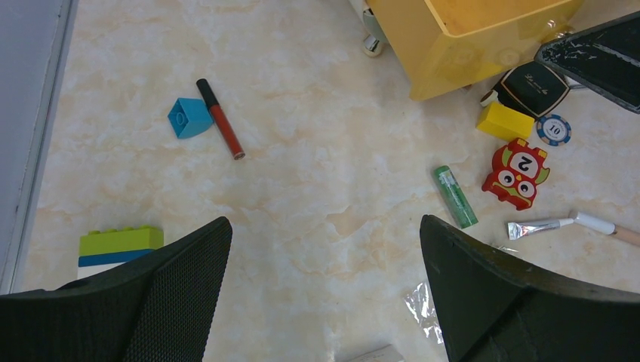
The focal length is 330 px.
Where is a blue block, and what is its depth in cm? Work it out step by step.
Position in the image: (189, 117)
Edge pixels: (180, 98), (197, 133)
Size in the image = √((197 - 180)² + (133 - 98)²) = 39 px
Physical size ≈ 4.0 cm
Distance from the camera = focal length · physical size / size in the image = 330 · 4.0 / 39 = 33.8 cm
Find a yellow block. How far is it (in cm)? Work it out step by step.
Position in the image: (503, 122)
Edge pixels: (481, 113), (530, 133)
Size in the image = √((530 - 481)² + (133 - 113)²) = 53 px
Physical size ≈ 5.5 cm
Distance from the camera = focal length · physical size / size in the image = 330 · 5.5 / 53 = 34.2 cm
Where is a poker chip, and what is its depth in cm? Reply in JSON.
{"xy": [554, 128], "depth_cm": 37.8}
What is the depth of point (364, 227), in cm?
34.4
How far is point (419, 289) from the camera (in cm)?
33.0
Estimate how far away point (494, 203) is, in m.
0.36
